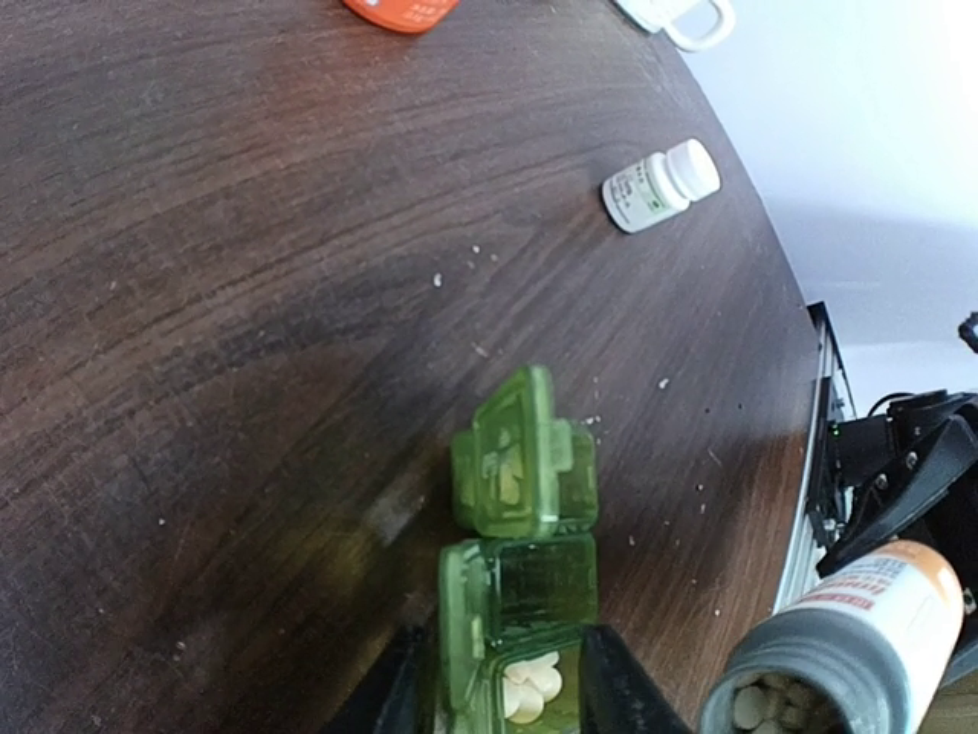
(1) In relation to the small white bottle at (653, 190), is the orange bottle at (416, 19) right or left in the image?
Solution: left
(2) in the picture, is the small white bottle at (653, 190) down or up relative to the orange bottle at (416, 19)?
Solution: down
